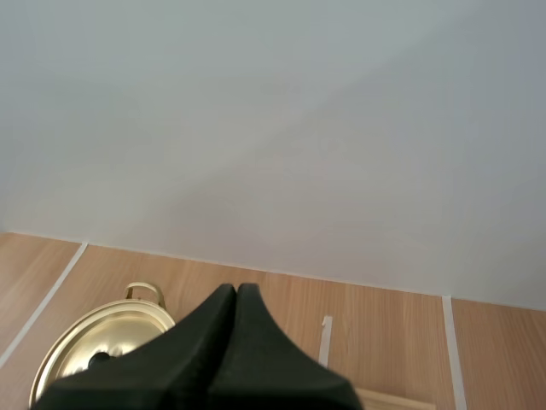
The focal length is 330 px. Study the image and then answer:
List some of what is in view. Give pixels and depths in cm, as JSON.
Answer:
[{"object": "pot", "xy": [98, 337], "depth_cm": 40.7}]

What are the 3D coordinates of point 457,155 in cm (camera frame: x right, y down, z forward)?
(16.9, -4.9, 30.3)

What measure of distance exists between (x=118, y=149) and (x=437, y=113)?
348 mm

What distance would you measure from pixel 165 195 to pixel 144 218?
82 millimetres

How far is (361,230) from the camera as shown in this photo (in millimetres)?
412

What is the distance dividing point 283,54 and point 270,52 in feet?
0.038

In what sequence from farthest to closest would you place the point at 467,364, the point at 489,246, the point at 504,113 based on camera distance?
the point at 467,364 > the point at 489,246 > the point at 504,113

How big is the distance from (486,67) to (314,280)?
0.363 metres

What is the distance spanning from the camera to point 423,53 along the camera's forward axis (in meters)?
0.246

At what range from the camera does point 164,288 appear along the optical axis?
20.99 inches

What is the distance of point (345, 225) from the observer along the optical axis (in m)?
0.410

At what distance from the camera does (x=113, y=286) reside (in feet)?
1.780

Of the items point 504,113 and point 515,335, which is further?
point 515,335

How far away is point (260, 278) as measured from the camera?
1.735 feet

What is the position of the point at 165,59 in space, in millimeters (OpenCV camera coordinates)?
(-98, -134, 295)

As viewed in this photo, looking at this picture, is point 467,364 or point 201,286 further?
point 201,286

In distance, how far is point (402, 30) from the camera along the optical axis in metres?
0.238

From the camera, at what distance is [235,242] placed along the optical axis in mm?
495
